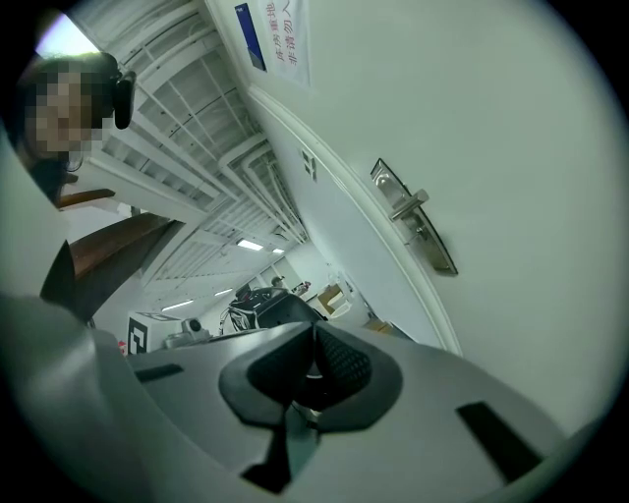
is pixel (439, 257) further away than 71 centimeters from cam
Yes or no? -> No
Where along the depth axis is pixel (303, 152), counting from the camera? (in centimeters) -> About 70.8 centimeters
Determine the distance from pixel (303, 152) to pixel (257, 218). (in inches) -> About 103.4 inches
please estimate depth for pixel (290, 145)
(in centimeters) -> About 83.0 centimeters
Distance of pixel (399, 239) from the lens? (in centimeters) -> About 45.8 centimeters
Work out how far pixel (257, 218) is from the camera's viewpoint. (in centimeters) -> About 305.2 centimeters
